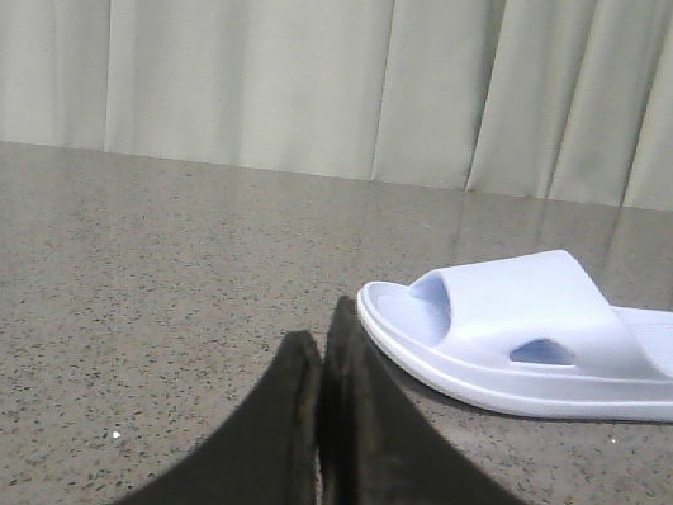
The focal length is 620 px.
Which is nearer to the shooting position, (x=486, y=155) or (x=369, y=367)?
(x=369, y=367)

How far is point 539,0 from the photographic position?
68.5 centimetres

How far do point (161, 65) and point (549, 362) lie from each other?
0.563 metres

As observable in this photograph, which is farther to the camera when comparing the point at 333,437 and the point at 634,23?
the point at 634,23

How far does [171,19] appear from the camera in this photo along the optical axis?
68.5cm

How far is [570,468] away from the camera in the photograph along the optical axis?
27.7 cm

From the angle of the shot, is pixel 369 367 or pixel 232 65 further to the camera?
pixel 232 65

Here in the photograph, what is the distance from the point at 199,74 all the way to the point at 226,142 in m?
0.083

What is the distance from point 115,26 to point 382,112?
12.35 inches

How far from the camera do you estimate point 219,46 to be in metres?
0.698

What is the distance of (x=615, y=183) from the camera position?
774mm

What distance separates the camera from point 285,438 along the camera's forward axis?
3.15 inches

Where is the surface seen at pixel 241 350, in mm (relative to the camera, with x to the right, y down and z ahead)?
(-52, 53, 338)

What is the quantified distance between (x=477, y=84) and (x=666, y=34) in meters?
0.219

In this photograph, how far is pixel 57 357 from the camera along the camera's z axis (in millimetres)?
313

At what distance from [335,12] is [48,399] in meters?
0.542

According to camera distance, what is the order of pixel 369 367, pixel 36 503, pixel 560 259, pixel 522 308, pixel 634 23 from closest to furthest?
pixel 369 367 < pixel 36 503 < pixel 522 308 < pixel 560 259 < pixel 634 23

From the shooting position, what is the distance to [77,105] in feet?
2.357

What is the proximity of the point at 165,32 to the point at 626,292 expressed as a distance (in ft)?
1.769

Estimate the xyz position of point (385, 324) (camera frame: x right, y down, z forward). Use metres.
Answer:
(0.026, 0.038, 0.333)

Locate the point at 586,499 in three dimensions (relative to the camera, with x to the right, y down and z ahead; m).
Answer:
(0.102, 0.100, 0.259)

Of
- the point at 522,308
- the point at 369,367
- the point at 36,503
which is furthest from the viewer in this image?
the point at 522,308

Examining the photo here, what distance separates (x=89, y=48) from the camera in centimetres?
69.4
